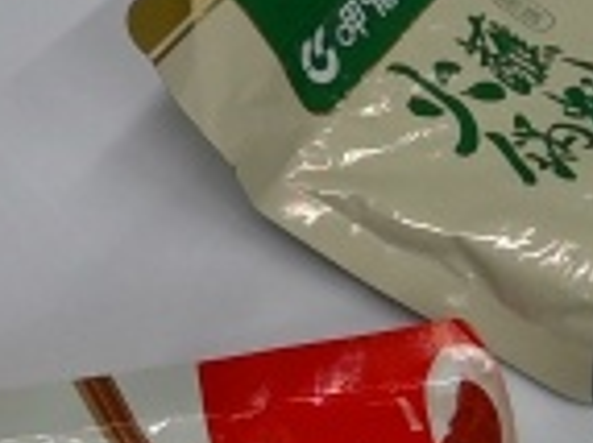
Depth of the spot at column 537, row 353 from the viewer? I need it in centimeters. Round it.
20 cm
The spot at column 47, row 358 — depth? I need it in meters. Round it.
0.18 m
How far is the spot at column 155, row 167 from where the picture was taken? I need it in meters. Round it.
0.21 m
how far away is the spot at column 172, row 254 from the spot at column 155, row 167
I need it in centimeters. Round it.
2 cm
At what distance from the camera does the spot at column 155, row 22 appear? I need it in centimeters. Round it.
18 cm
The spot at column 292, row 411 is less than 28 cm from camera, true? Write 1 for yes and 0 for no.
1
